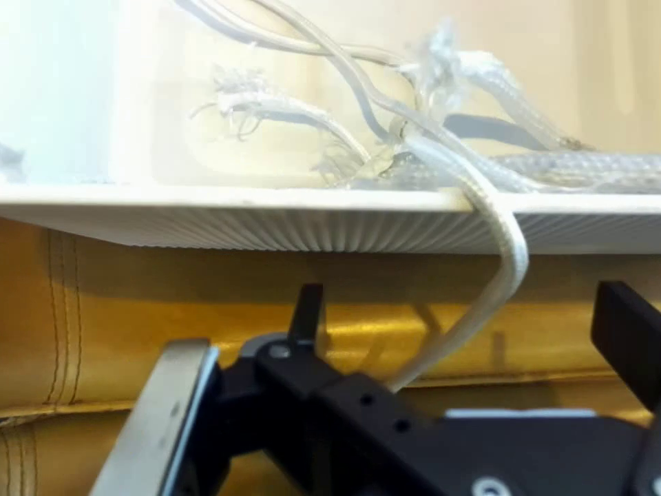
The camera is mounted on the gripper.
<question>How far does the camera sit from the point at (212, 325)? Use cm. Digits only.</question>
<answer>29.1</answer>
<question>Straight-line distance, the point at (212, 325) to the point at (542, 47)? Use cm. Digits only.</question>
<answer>26.5</answer>
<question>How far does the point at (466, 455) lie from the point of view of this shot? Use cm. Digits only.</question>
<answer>7.5</answer>
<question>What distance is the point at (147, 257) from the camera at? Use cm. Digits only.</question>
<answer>29.2</answer>
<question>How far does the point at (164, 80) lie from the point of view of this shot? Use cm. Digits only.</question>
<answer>31.3</answer>
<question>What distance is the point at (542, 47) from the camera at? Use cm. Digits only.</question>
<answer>31.2</answer>
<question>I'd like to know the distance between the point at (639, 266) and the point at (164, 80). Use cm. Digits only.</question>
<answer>31.0</answer>
